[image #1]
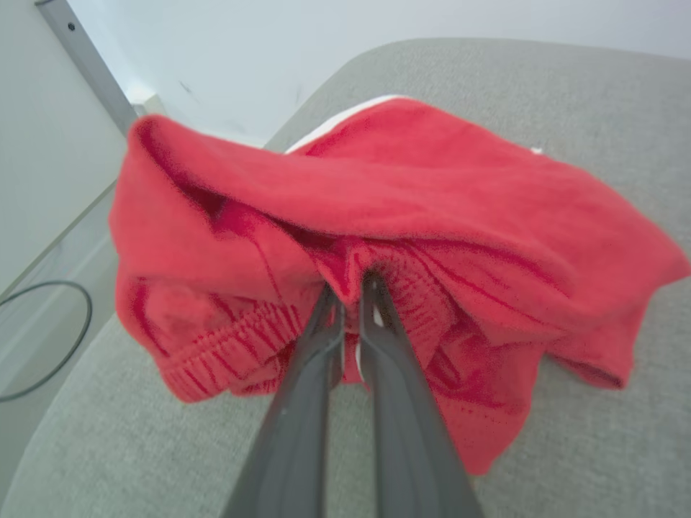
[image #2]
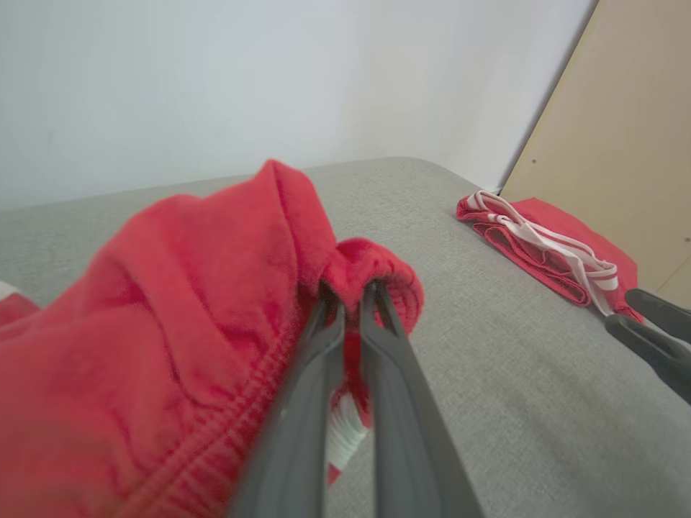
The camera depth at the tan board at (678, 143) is 0.71 metres.
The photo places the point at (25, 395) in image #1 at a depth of 0.54 metres.
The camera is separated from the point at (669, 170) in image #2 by 0.74 metres.
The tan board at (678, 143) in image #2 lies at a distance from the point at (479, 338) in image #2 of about 0.81 metres.
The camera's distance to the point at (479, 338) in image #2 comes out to 0.26 metres.
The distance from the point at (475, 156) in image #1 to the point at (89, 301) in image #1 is 0.73 metres.
